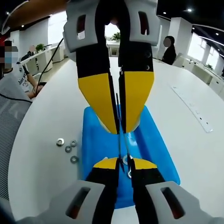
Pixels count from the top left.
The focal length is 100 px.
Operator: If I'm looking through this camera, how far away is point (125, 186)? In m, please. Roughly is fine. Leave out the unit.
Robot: 0.13
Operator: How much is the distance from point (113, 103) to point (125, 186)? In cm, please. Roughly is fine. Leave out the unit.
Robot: 14
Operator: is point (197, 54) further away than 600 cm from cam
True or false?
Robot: False.
